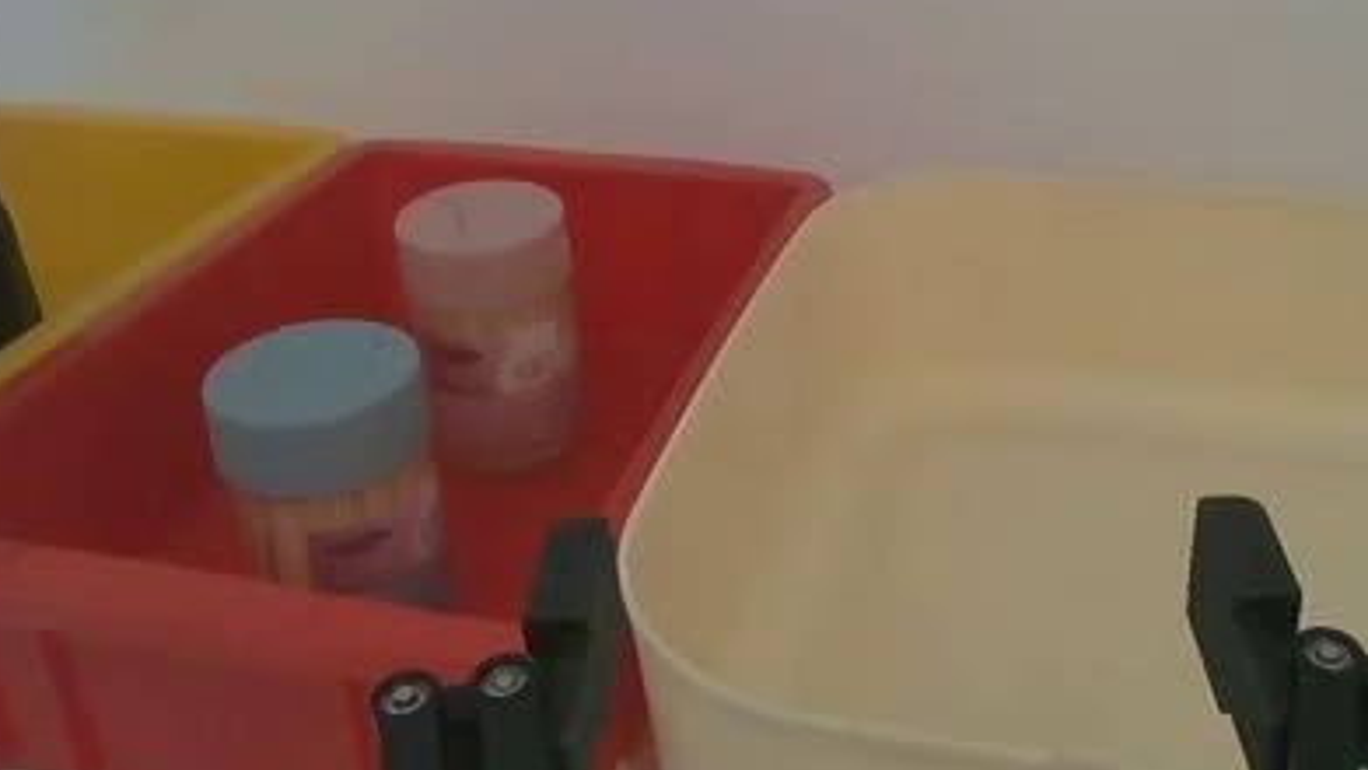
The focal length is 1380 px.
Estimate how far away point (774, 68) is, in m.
0.546
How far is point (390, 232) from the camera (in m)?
0.510
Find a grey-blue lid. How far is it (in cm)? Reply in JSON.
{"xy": [316, 411], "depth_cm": 31.6}
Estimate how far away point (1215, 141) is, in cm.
50.7
